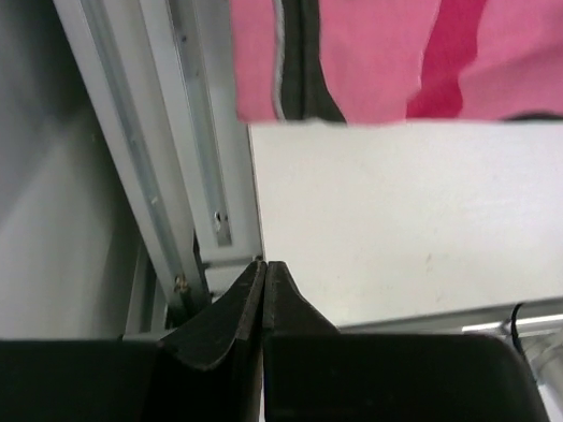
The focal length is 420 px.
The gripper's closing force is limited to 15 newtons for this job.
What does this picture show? A close view past a dark gripper shows a pink cloth with dark stripes on a white surface, beside grey metal rails.
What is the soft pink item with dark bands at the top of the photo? A piece of cloth
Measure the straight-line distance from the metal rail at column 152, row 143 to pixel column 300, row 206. 82 mm.
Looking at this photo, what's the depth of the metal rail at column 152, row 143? 213 mm.
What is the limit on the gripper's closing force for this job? The closing force is limited to 15 newtons.
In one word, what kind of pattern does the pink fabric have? Striped
